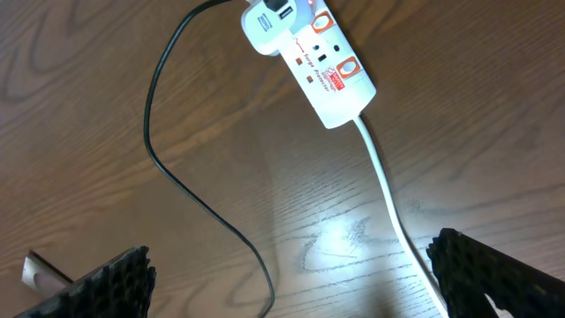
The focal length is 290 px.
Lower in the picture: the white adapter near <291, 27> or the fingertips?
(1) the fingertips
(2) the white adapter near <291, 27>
1

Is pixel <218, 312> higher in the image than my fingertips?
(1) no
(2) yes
1

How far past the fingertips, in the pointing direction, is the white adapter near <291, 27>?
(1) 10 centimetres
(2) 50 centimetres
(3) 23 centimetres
3

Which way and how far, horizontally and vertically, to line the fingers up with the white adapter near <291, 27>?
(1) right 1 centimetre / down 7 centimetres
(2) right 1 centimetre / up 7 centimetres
2

